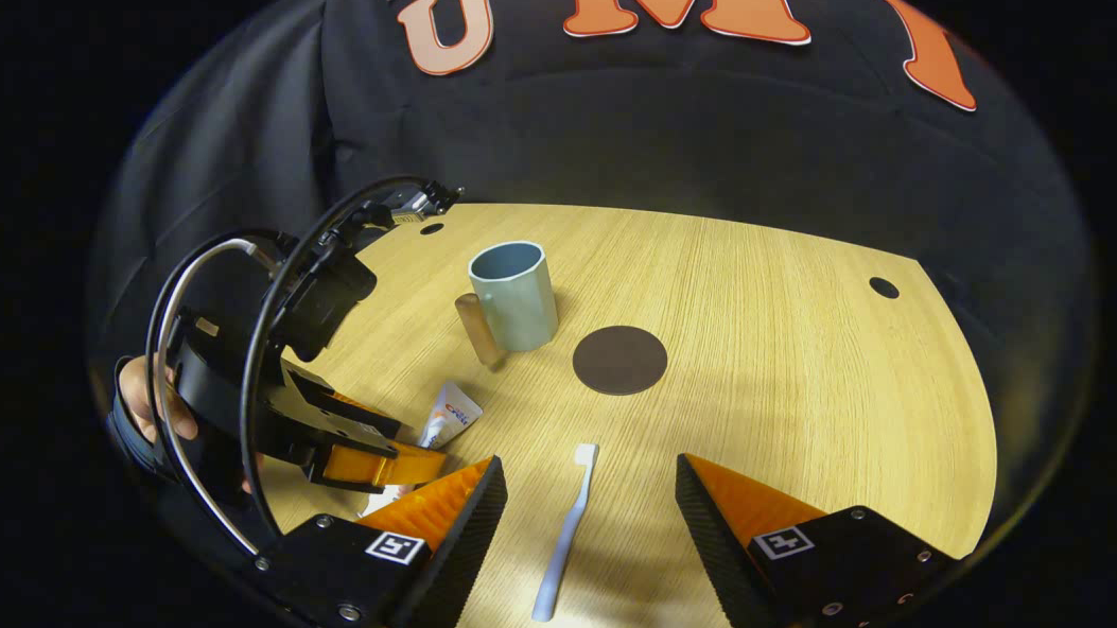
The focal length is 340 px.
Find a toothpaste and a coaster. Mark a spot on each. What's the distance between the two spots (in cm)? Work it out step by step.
Toothpaste: at (449, 416), depth ≈ 24.6 cm
Coaster: at (621, 359), depth ≈ 29.8 cm
Offset across the image ≈ 14.8 cm
Depth offset = 29.8 - 24.6 = 5.2 cm
Distance = √(offset across the image² + depth offset²) = √(14.8² + 5.2²) = 15.7 cm
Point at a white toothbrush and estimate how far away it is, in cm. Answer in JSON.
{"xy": [565, 530], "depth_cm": 17.9}
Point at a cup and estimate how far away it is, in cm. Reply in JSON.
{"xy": [511, 296], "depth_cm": 27.4}
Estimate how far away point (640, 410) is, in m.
0.26
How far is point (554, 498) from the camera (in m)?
0.20
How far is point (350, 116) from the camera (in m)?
0.60
